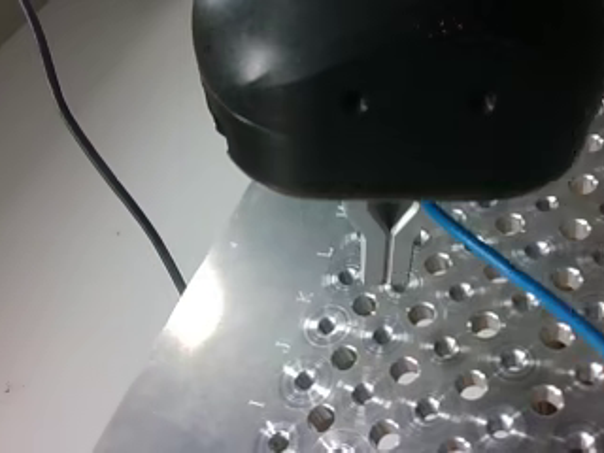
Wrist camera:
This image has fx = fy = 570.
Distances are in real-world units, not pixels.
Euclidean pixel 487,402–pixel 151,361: 4.5 in
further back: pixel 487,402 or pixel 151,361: pixel 151,361
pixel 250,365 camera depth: 7.5 in
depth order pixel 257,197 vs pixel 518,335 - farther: pixel 257,197
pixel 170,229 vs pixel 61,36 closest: pixel 170,229
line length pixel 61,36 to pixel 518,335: 89.1 in
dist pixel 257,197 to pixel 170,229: 39.9 in
